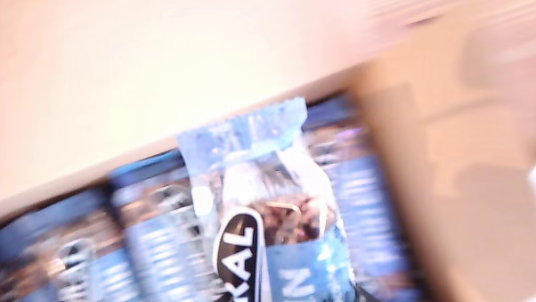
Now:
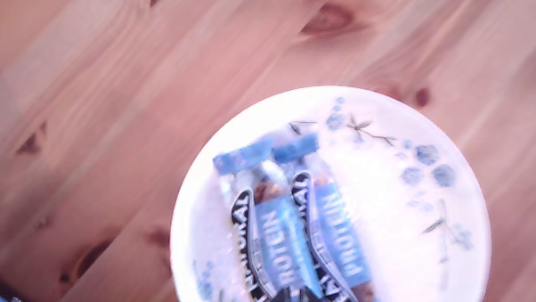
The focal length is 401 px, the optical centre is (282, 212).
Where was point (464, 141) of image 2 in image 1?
out of view
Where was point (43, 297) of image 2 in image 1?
hidden
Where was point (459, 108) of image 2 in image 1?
out of view
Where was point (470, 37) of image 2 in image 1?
out of view
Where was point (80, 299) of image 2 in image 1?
hidden
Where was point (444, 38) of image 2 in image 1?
out of view
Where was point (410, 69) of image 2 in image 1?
out of view
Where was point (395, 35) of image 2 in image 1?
out of view
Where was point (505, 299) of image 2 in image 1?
out of view
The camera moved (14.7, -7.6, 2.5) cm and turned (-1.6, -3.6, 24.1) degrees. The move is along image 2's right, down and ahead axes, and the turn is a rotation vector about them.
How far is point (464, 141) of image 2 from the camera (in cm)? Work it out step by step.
Same point in image 1: out of view, so can't triangulate
Depth by eye ≈ 29.1 cm
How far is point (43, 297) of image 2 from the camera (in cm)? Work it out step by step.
Same point in image 1: hidden, so can't triangulate
Depth by eye ≈ 27.5 cm
